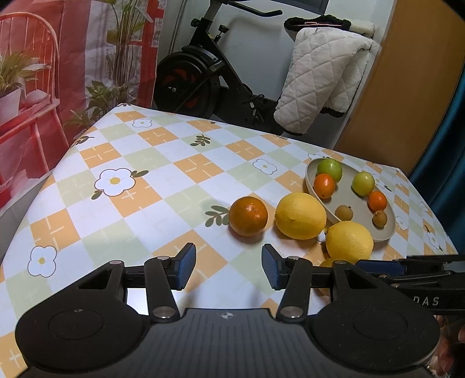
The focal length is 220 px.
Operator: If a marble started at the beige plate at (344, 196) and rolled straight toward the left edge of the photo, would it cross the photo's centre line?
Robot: Yes
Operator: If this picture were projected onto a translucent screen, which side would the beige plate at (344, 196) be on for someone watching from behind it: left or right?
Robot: Left
